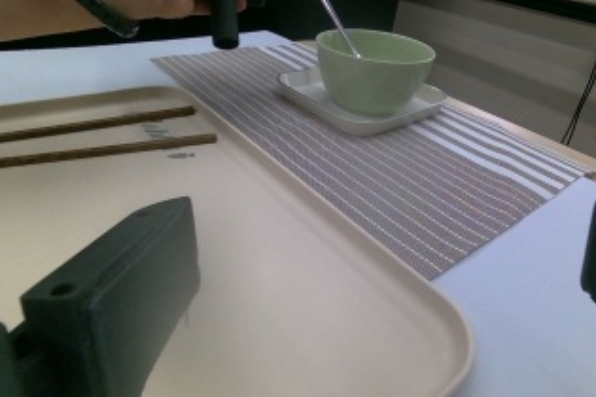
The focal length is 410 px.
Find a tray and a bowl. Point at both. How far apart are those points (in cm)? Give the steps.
Tray: pixel (322, 331), depth ≈ 20.0 cm
Bowl: pixel (371, 84), depth ≈ 38.3 cm
Difference in the image plane ≈ 16.9 cm
Depth difference = 38.3 - 20.0 = 18.3 cm
Straight-line distance = √(difference in the image plane² + depth difference²) = √(16.9² + 18.3²) = 24.9 cm
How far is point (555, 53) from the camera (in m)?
1.32
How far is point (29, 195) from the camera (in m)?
0.26
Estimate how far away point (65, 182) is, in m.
0.27
